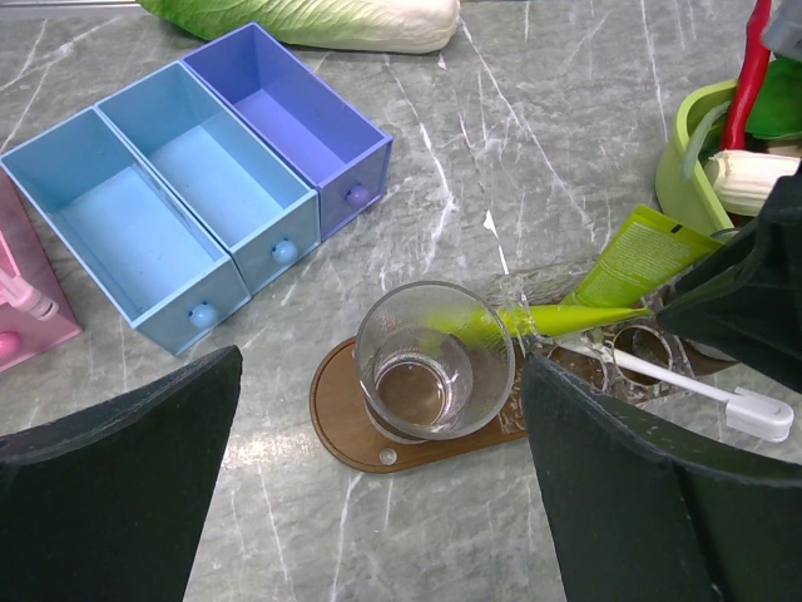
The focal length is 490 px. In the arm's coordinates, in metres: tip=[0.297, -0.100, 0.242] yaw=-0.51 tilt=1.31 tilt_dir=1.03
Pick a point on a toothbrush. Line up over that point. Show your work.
Toothbrush: at (765, 417)
Where the gripper would land: (354, 453)
Gap right in the image ≈ 0.206 m
Gap up in the image ≈ 0.007 m
Image right, in the arm's axes = (cos(yaw), sin(yaw)) = (cos(-0.51), sin(-0.51)) = (0.873, -0.488)
Image up, in the arm's axes = (-sin(yaw), cos(yaw)) = (0.488, 0.873)
Move = gap right · image right + gap up · image up = 0.206 · (0.873, -0.488) + 0.007 · (0.488, 0.873) = (0.183, -0.094) m
New position = tip + move = (0.297, -0.100) + (0.183, -0.094) = (0.480, -0.194) m
Length of the move = √(0.183² + (-0.094)²) = 0.206 m
Lined up already (within 0.02 m)? 0.206 ≥ 0.02, so no
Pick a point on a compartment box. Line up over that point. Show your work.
Compartment box: at (298, 116)
Where the gripper would land: (354, 453)
Gap right in the image ≈ -0.066 m
Gap up in the image ≈ 0.300 m
Image right, in the arm's axes = (cos(yaw), sin(yaw)) = (cos(-0.51), sin(-0.51)) = (0.873, -0.488)
Image up, in the arm's axes = (-sin(yaw), cos(yaw)) = (0.488, 0.873)
Move = gap right · image right + gap up · image up = -0.066 · (0.873, -0.488) + 0.300 · (0.488, 0.873) = (0.089, 0.294) m
New position = tip + move = (0.297, -0.100) + (0.089, 0.294) = (0.386, 0.194) m
Length of the move = √(0.089² + 0.294²) = 0.307 m
Lined up already (within 0.02 m)? 0.307 ≥ 0.02, so no
